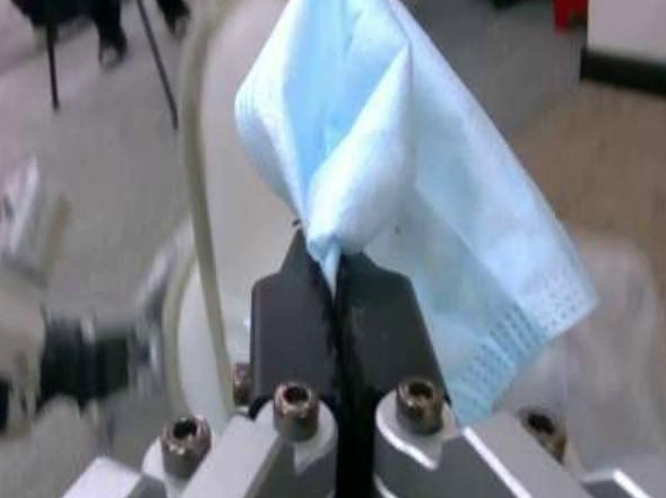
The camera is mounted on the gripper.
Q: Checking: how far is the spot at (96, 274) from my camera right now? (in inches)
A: The camera is 40.1 inches from the spot at (96, 274).
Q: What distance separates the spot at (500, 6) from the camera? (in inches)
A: It's about 50.3 inches away.
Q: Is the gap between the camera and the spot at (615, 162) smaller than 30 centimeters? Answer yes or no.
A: No
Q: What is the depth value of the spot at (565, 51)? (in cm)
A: The spot at (565, 51) sits about 107.9 centimeters away.
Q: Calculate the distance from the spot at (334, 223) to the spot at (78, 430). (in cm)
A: Roughly 78.1 centimeters in a straight line.
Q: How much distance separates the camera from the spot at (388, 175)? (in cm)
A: 12.8 centimeters or so.
